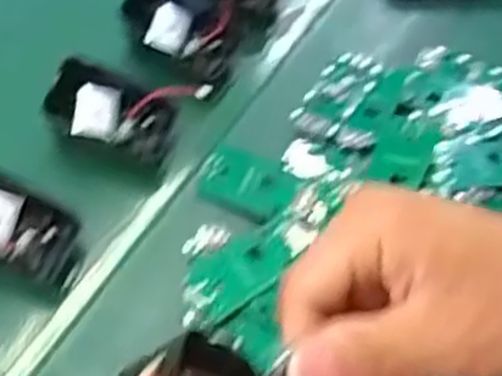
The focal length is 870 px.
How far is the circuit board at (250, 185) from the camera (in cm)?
47.3
